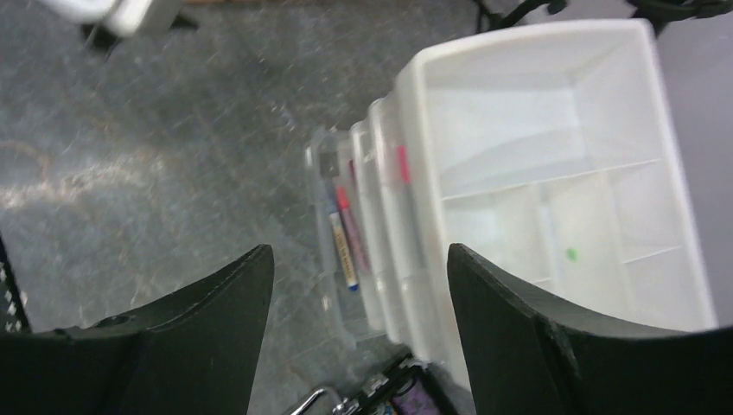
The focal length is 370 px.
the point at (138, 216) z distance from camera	39.0 centimetres.
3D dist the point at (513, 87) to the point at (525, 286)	24.0 centimetres.
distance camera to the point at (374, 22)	49.5 centimetres.
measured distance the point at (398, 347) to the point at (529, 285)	38.9 centimetres.
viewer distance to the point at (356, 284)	44.1 centimetres.
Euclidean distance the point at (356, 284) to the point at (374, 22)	34.3 centimetres.
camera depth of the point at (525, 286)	9.9 centimetres.
